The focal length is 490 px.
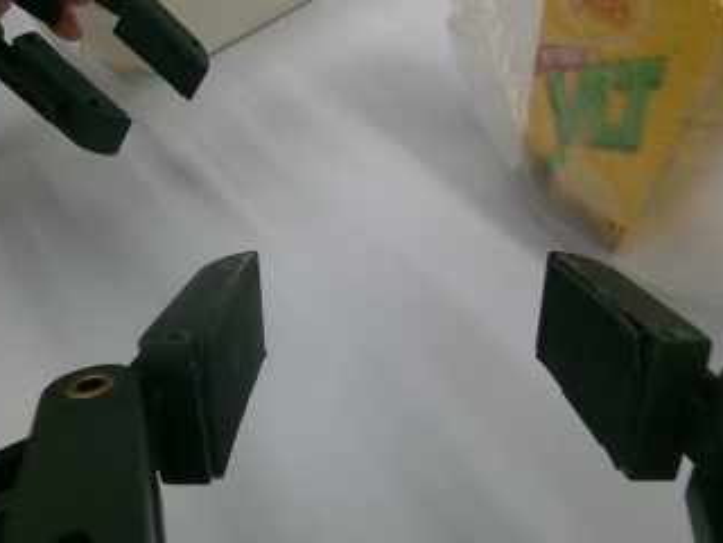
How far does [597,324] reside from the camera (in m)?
0.085

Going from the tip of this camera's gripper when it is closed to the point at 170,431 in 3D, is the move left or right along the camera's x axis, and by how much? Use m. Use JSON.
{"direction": "left", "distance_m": 0.040}

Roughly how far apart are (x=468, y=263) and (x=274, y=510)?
0.401 feet

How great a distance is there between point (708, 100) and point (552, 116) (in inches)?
2.33

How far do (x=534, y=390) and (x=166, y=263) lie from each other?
0.581ft

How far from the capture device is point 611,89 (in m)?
0.163

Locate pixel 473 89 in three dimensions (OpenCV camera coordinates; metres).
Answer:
(0.063, -0.103, 0.274)

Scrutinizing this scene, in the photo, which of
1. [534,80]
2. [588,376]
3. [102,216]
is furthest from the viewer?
[102,216]

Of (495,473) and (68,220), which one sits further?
(68,220)

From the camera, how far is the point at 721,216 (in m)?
0.199

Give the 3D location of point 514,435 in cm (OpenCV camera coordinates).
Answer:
(5.3, 5.7, 16.8)

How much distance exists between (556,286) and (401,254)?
124mm

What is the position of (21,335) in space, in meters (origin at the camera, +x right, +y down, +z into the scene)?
(-0.158, 0.030, 0.230)

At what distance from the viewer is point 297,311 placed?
212 mm

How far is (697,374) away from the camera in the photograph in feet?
0.236

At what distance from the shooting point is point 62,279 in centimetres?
24.7

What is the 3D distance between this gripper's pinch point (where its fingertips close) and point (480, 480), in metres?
0.084

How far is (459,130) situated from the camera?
25.8cm

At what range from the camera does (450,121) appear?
264mm

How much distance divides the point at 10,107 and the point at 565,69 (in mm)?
364

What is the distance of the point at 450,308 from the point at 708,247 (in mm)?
106

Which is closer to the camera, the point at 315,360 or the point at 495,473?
the point at 495,473

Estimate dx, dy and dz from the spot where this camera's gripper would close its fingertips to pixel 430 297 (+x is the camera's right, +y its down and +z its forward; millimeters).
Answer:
(17, 2, 93)

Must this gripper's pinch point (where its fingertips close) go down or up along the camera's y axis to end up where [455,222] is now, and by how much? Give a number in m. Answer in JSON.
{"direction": "up", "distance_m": 0.031}

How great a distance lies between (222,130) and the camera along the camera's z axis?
0.295m

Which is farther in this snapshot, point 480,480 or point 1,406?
point 1,406

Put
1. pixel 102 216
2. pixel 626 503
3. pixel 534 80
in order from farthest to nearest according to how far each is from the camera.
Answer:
1. pixel 102 216
2. pixel 534 80
3. pixel 626 503
